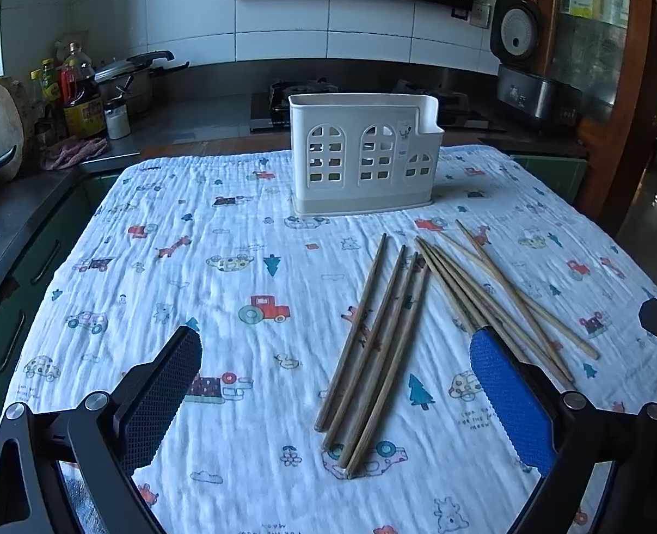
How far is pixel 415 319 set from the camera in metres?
0.296

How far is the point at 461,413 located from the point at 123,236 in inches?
16.78

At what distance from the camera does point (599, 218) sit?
932 millimetres

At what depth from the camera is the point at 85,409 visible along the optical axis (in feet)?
0.199

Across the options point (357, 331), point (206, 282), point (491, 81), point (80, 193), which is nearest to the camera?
point (357, 331)

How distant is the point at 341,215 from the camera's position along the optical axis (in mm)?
428

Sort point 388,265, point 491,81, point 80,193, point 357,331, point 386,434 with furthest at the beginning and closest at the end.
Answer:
point 491,81 → point 80,193 → point 388,265 → point 357,331 → point 386,434

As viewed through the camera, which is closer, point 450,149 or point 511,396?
point 511,396

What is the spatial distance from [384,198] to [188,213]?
26.4cm

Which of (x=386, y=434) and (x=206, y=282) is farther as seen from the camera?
(x=206, y=282)

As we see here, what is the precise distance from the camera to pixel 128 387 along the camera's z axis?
72 mm

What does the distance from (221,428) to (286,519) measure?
8.0 centimetres

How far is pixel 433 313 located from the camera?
30.1 cm

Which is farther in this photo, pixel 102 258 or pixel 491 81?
pixel 491 81

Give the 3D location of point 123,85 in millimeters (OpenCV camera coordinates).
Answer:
(-629, -529, 764)

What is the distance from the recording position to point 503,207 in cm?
46.2

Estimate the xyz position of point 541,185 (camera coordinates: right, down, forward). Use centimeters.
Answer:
(41.0, -14.9, 53.8)

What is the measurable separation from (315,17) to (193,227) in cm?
98.6

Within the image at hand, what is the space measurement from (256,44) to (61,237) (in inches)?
35.01

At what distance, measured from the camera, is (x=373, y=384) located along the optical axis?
24.3 centimetres

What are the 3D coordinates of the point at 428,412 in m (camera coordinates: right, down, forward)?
(0.073, 0.109, 0.226)

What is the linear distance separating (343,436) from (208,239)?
27.3cm

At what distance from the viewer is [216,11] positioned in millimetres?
853
